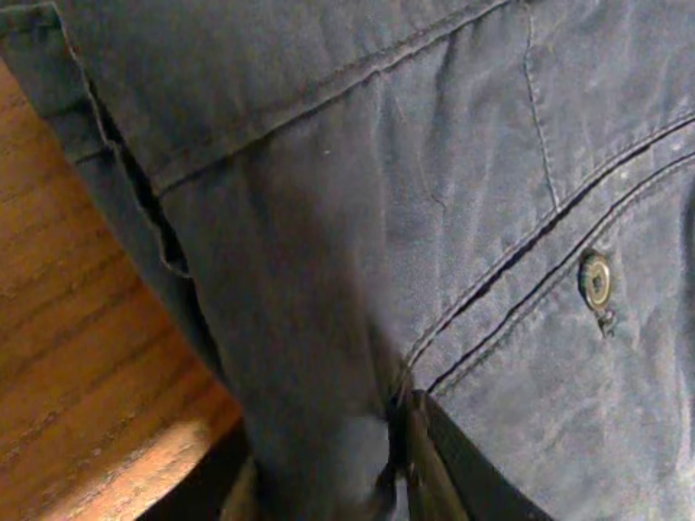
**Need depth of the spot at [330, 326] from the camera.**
92 mm.

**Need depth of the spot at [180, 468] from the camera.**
99 mm.

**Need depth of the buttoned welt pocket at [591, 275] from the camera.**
128 mm.

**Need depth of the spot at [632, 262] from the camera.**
139 mm.

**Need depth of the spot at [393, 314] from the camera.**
98 mm.

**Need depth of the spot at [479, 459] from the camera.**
68 mm.

